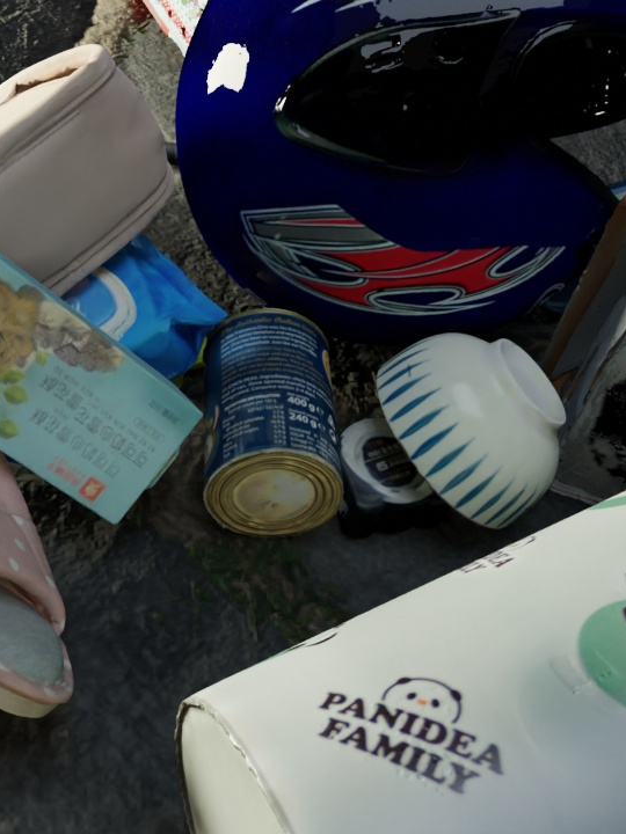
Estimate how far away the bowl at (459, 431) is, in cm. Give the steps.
Opposite edges: (416, 342), (536, 501)
Actual span ≈ 11.3 cm
Apparent span = √((536 - 416)² + (501 - 342)²) = 199 px
Focal length ≈ 1060 px
Depth = focal length × actual span / apparent span = 1060 × 11.3 / 199 = 60.2 cm
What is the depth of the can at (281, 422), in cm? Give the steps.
Opposite edges: (272, 308), (272, 537)
Actual span ≈ 12.8 cm
Apparent span = 537 - 308 = 229 px
Depth = focal length × actual span / apparent span = 1060 × 12.8 / 229 = 59.2 cm
